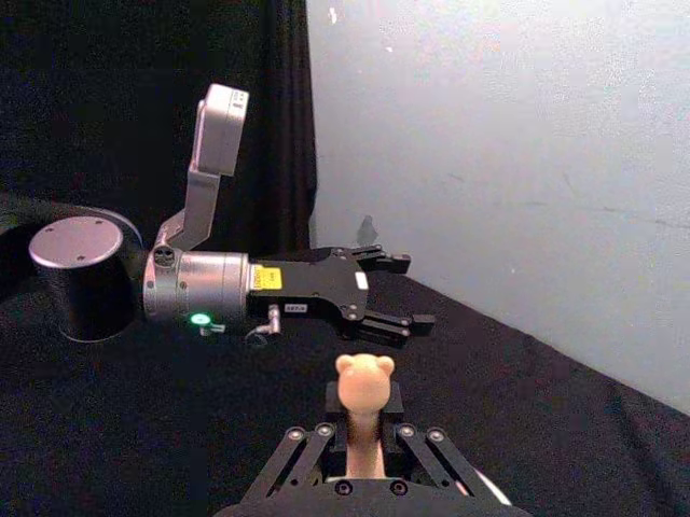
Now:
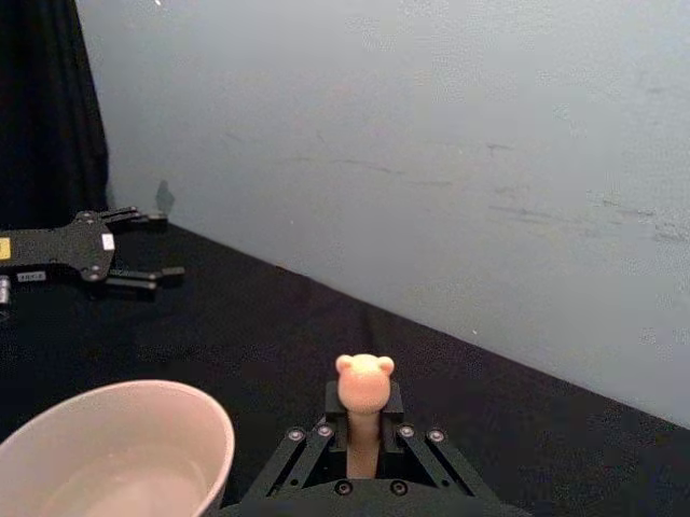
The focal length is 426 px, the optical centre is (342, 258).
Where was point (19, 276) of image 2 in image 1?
[286, 306]
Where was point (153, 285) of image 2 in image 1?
[406, 332]
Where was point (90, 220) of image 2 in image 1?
[342, 256]
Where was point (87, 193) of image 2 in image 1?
[295, 223]
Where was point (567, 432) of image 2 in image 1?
out of view
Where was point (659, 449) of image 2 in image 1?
out of view
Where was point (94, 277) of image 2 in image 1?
[352, 316]
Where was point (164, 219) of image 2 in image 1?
[406, 260]
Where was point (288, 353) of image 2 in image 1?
[523, 427]
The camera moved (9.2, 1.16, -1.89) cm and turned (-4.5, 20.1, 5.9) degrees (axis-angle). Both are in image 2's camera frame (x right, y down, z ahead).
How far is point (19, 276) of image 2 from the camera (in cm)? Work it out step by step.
In image 1: (286, 306)
Lens distortion: small
Without the rotation = (286, 306) rotated by (4.5, -20.1, -5.9) degrees = (125, 290)
Disparity in x = 125 − 19 = 106 px
Pixels from centre = 125 − 342 = -217 px
Depth = (focal length × move right − pixels from centre × move ahead) ÷ disparity = (426 × 9.2 − (-217) × (-1.89)) ÷ 106 = (3919.2 − 410.13) ÷ 106 = 3509.07 ÷ 106 = 33.1 cm
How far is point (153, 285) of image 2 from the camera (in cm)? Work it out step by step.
In image 1: (406, 332)
Lens distortion: small
Without the rotation = (406, 332) rotated by (4.5, -20.1, -5.9) degrees = (261, 299)
Disparity in x = 261 − 153 = 108 px
Pixels from centre = 261 − 342 = -81 px
Depth = (focal length × move right − pixels from centre × move ahead) ÷ disparity = (426 × 9.2 − (-81) × (-1.89)) ÷ 108 = (3919.2 − 153.09) ÷ 108 = 3766.11 ÷ 108 = 34.9 cm
